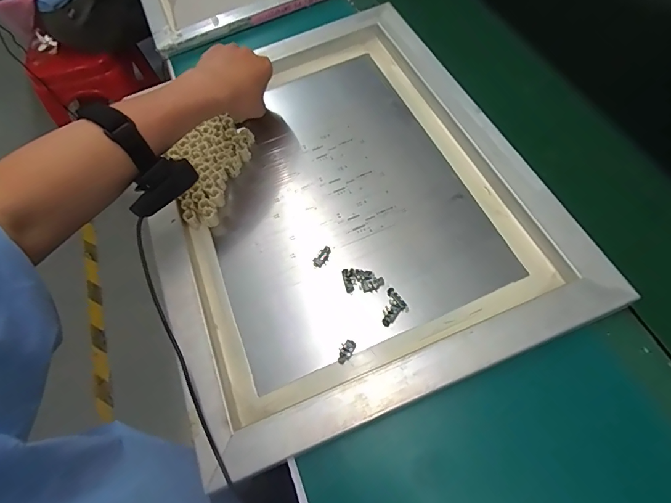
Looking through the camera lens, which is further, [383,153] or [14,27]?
[14,27]

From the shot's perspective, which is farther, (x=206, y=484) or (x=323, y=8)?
(x=323, y=8)

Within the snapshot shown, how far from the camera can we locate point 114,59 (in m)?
1.204

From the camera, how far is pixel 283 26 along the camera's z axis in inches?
26.69

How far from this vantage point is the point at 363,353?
1.337 ft

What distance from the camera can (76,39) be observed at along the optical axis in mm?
1104

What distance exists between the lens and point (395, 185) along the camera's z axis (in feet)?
1.605

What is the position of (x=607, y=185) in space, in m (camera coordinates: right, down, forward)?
(0.466, -0.114, 0.716)

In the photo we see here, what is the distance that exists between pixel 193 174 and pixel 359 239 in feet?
0.631

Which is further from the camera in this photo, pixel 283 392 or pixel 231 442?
pixel 283 392

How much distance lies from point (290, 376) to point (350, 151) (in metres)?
0.282

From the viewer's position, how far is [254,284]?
1.492ft

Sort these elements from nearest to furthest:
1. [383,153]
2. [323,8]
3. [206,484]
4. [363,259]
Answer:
[206,484] → [363,259] → [383,153] → [323,8]

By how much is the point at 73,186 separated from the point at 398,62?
44.0 centimetres

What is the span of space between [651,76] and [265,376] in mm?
740

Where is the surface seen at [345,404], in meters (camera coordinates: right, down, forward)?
(0.009, 0.132, 0.362)

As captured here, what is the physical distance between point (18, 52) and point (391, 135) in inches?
53.81

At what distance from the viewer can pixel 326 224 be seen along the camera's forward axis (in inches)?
18.70

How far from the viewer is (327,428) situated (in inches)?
14.01

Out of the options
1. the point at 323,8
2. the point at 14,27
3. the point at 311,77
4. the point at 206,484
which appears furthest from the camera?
the point at 14,27

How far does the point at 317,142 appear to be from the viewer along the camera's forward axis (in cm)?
53.4

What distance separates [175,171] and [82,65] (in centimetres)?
105.4

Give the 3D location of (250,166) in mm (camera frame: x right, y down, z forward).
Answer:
(-110, -110, 532)
